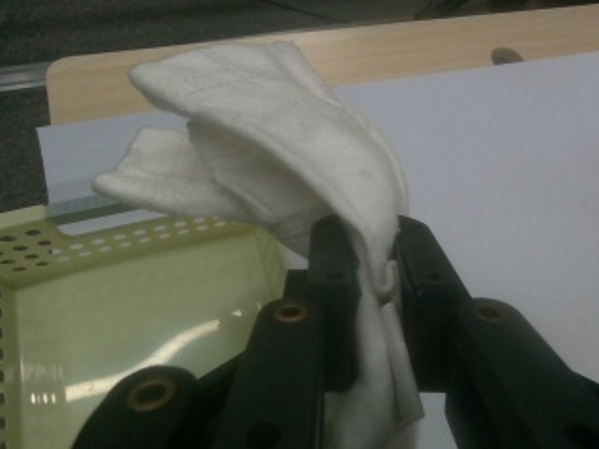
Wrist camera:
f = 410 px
<question>Check whether the spot at [543, 283] lies at a greater depth than the spot at [296, 100]. Return a boolean.</question>
<answer>true</answer>
<question>What's the camera's distance to the spot at [598, 126]?</question>
<answer>Around 473 mm.</answer>
<question>Is the spot at [485, 148] in excess of 900 mm from the lens? Return a boolean.</question>
<answer>false</answer>
<question>The spot at [139, 109] or the spot at [233, 133], farther from camera?</question>
<answer>The spot at [139, 109], I'd say.</answer>
<question>What distance separates the spot at [257, 180] from the camera?</question>
<answer>It's roughly 118 mm from the lens.</answer>
<question>Measure the spot at [485, 148] to the spot at [139, 109], straight line.</question>
<answer>376 mm</answer>
<question>I want to know how far the spot at [233, 133] is from the spot at [257, 180].</question>
<answer>18 mm or so.</answer>
